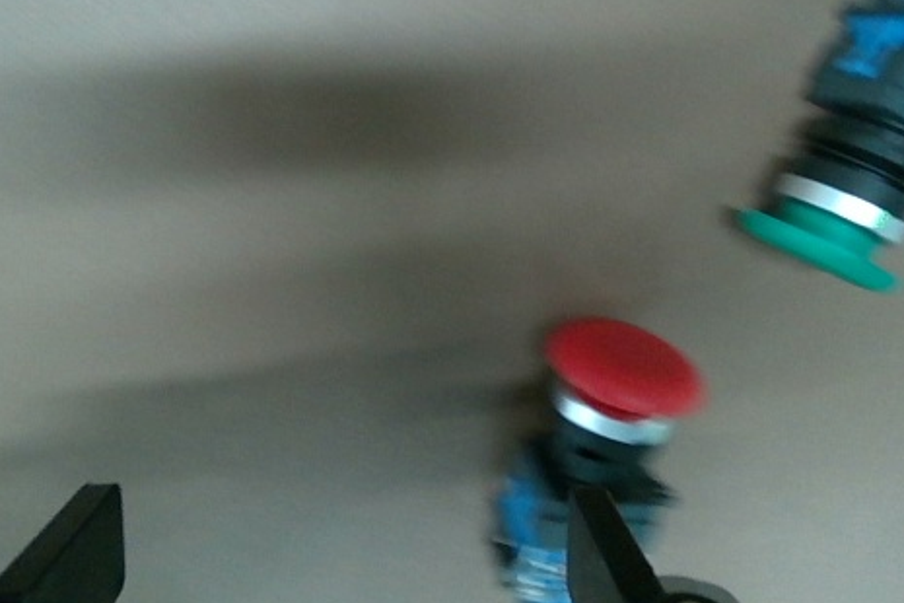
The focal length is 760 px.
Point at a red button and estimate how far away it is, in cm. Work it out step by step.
Position in the image: (625, 370)
Opposite edges: (551, 335), (697, 408)
Size in pixels = √((697 − 551)² + (408 − 335)²) = 163 px
Physical size ≈ 3.9 cm
Depth = focal length × physical size / size in pixels = 760 × 3.9 / 163 = 18.2 cm
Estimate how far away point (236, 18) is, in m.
0.17
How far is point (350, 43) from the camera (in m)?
0.17
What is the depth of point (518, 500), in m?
0.21
